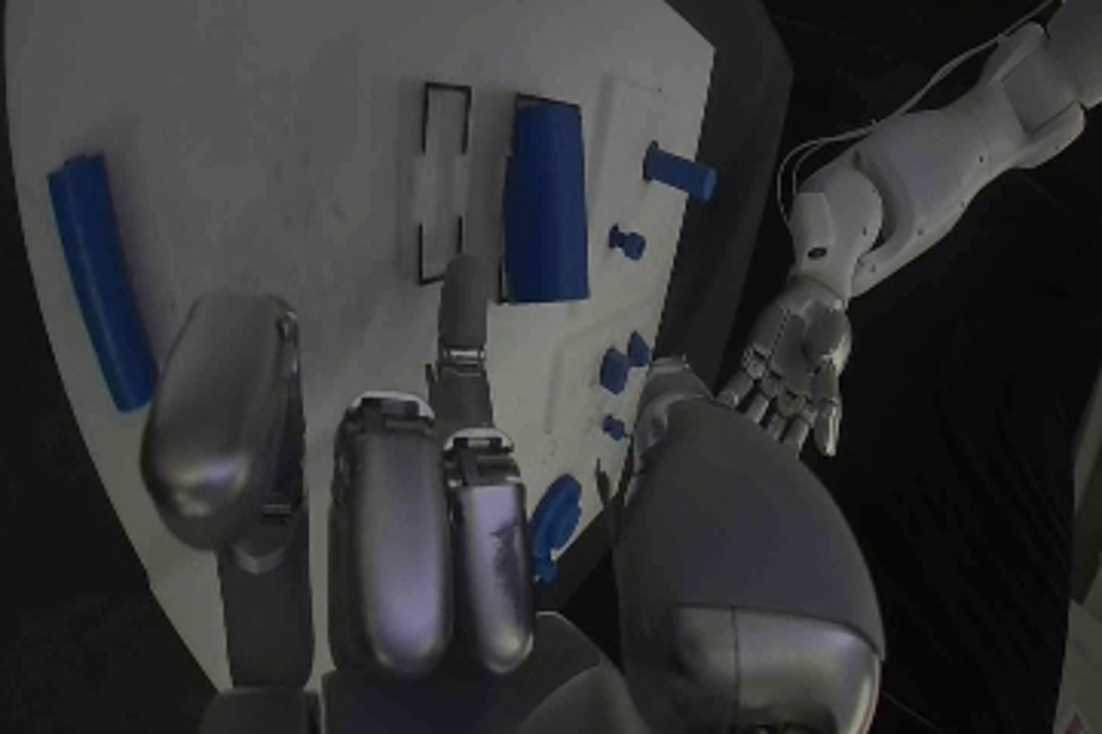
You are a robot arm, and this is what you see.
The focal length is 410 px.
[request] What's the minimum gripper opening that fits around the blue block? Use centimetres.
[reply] 3.0cm.
